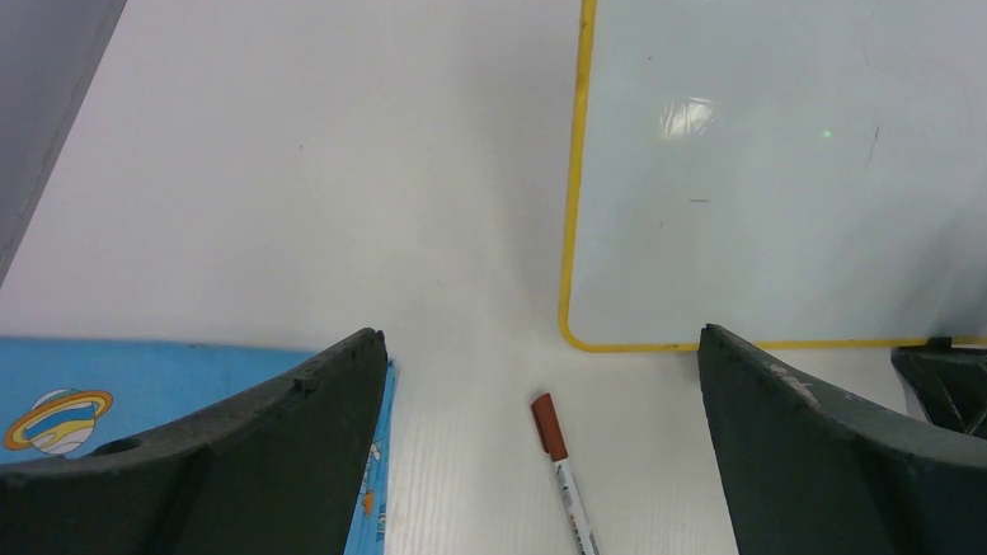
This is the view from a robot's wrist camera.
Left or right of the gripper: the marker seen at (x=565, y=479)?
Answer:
Right.
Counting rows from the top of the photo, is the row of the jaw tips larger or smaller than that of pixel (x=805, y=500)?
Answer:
Smaller.
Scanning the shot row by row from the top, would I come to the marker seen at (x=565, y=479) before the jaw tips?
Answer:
No.
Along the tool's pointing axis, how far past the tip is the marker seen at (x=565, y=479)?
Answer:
Approximately 3.5 cm.
